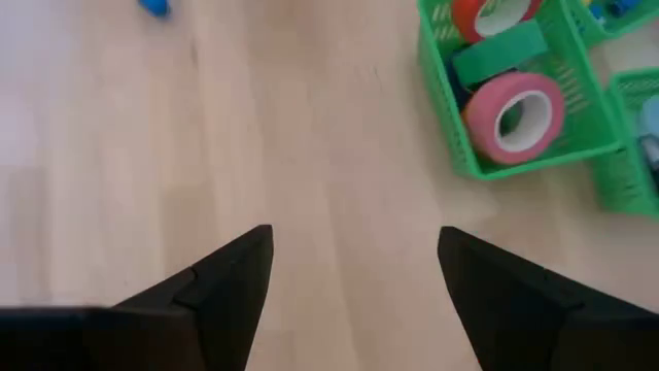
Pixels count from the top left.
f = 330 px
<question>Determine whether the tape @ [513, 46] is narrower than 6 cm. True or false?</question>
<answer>True.</answer>
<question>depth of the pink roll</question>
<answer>Approx. 24.3 cm.</answer>
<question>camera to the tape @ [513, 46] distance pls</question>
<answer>Approx. 22.6 cm.</answer>
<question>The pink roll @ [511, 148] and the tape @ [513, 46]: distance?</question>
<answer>Approx. 7.0 cm.</answer>
